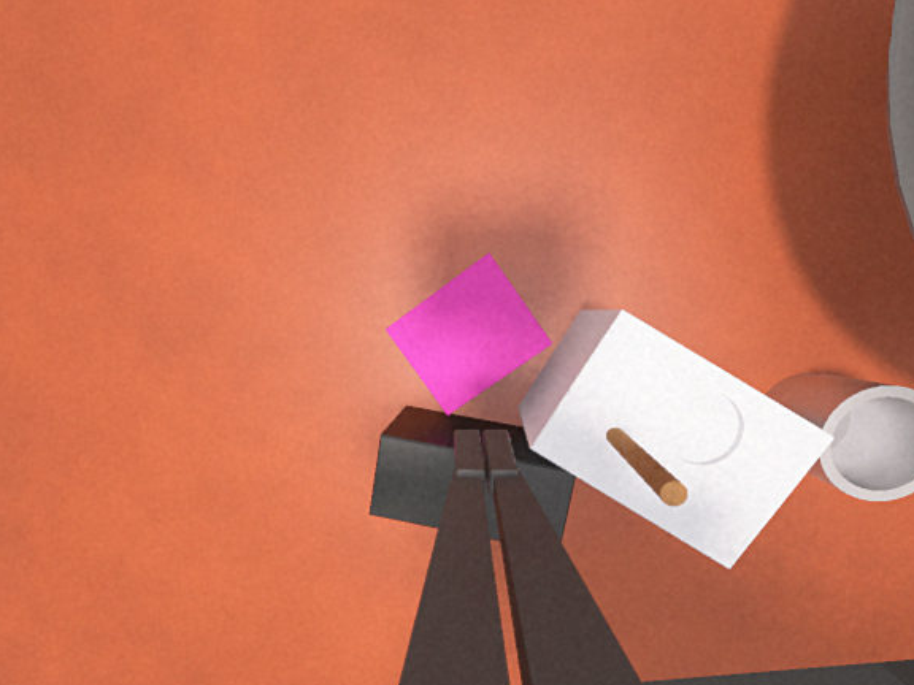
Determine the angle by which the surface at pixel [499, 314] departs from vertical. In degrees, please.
90
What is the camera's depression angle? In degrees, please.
84
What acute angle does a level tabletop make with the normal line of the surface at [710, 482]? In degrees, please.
90
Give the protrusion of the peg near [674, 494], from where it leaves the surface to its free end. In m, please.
0.046
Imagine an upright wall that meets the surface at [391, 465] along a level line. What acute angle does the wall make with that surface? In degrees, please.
90
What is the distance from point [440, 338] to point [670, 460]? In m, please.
0.099
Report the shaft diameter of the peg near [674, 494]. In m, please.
0.006
